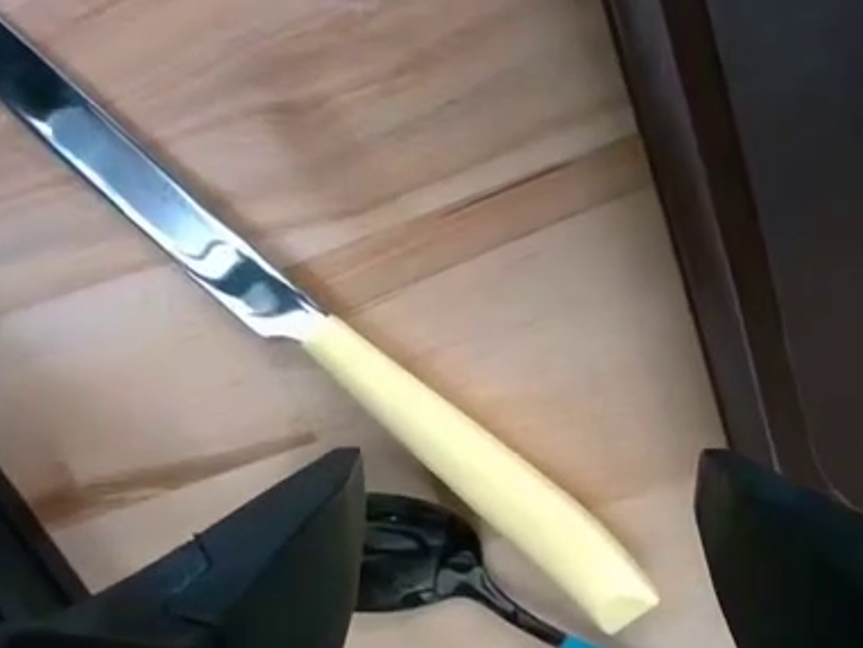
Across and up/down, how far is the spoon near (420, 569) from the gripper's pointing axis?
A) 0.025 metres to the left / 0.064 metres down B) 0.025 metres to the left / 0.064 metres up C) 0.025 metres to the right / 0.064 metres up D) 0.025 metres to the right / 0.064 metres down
A
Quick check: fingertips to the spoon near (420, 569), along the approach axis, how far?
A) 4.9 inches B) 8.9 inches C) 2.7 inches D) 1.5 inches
C
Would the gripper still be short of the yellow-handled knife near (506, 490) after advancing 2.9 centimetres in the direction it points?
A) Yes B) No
A
